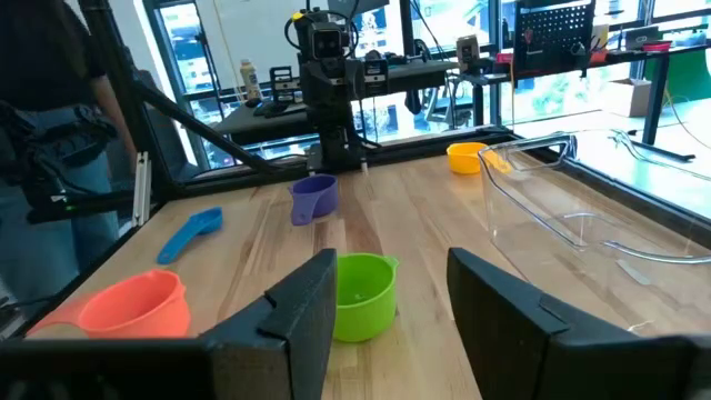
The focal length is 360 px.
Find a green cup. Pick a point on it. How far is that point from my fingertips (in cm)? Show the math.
Where the fingertips would meet: pixel (397, 262), depth ≈ 10.9 cm
Green cup: pixel (367, 270), depth ≈ 35.4 cm
Forward = object depth - fingertip depth = 35.4 - 10.9 = 24.5 cm
Right of the fingertips ≈ -0.6 cm
Down from the fingertips ≈ 5.0 cm
Distance = √(forward² + right² + down²) = √(24.5² + (-0.6)² + 5.0²) = 25.0 cm
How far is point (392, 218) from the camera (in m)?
0.526
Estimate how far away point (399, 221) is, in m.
0.512
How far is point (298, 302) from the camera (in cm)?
7.0
